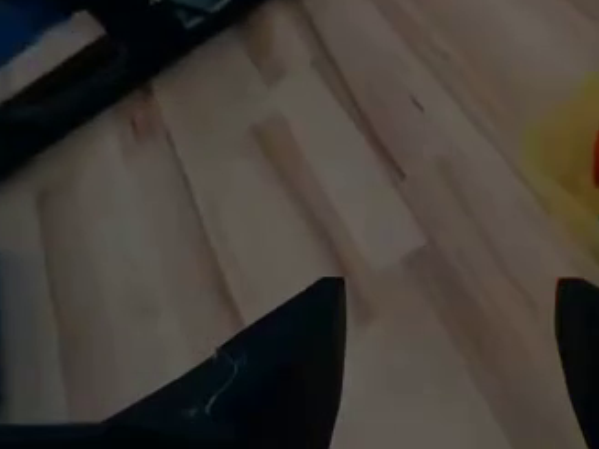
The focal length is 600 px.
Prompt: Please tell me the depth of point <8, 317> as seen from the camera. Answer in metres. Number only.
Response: 0.522

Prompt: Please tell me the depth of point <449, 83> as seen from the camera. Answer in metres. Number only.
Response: 0.427

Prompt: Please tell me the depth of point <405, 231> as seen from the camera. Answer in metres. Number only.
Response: 0.390

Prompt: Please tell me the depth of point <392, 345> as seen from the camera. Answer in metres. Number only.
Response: 0.361

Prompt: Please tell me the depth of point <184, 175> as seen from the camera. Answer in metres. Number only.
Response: 0.507

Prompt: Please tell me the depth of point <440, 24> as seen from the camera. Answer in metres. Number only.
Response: 0.457

